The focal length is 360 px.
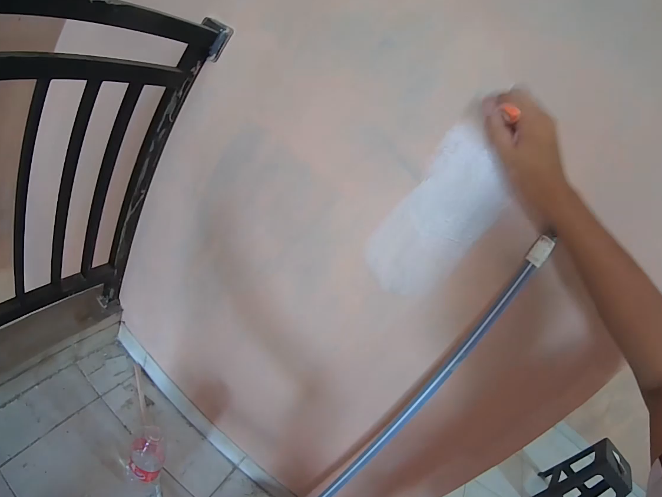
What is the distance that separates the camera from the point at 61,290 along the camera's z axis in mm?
680

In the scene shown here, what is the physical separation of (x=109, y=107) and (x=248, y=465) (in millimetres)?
898

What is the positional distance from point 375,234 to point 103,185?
1.901 feet

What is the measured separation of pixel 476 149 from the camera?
47.3 cm

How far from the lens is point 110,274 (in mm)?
845

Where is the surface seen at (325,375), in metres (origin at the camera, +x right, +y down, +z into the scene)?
(-0.013, 0.240, 0.664)

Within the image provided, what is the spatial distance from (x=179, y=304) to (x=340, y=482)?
1.733 feet

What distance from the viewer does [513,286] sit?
0.46 metres

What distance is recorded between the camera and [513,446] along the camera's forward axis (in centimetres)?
53.7

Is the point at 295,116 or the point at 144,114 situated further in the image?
the point at 144,114

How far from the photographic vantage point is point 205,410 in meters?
0.85

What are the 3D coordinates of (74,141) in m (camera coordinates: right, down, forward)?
(-0.478, -0.203, 0.522)

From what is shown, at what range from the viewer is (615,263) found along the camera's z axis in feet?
0.92

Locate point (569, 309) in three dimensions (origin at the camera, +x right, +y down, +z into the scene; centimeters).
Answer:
(34.1, 8.3, 43.6)

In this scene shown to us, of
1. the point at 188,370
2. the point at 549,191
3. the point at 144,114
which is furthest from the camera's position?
the point at 188,370

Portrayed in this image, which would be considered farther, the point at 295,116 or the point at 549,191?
the point at 295,116

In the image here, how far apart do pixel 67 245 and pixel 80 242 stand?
0.06 metres

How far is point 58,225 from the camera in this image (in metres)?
0.60

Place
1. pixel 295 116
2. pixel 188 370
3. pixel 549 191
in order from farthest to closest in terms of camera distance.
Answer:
pixel 188 370, pixel 295 116, pixel 549 191

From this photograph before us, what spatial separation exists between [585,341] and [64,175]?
95.7cm

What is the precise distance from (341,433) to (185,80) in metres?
0.79

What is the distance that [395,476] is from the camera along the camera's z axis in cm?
64.5
